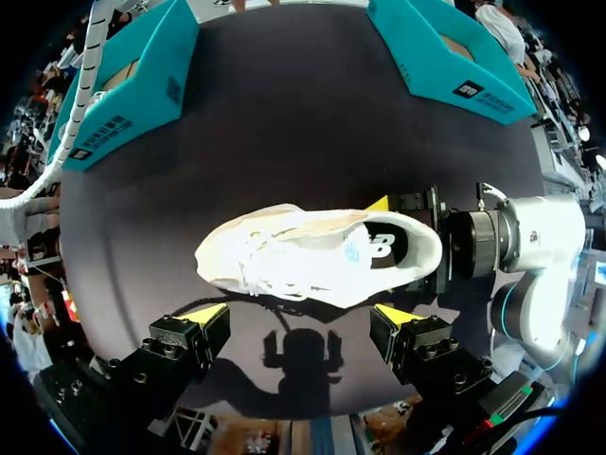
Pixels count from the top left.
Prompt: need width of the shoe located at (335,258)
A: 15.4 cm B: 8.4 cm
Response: B

